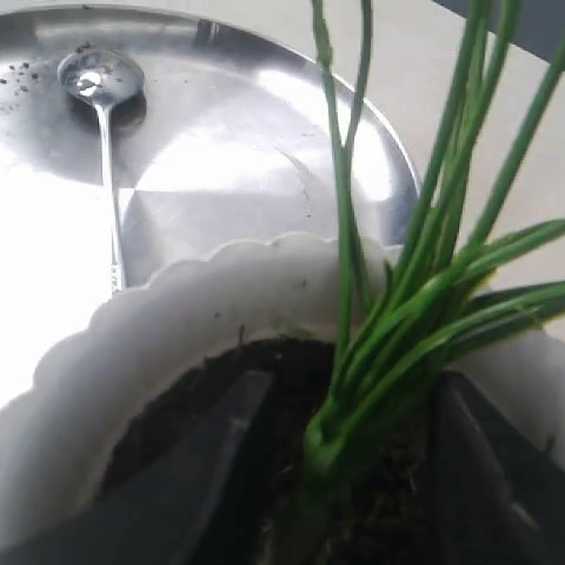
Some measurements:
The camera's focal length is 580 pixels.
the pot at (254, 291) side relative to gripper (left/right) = left
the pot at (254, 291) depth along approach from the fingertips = 0.03 meters
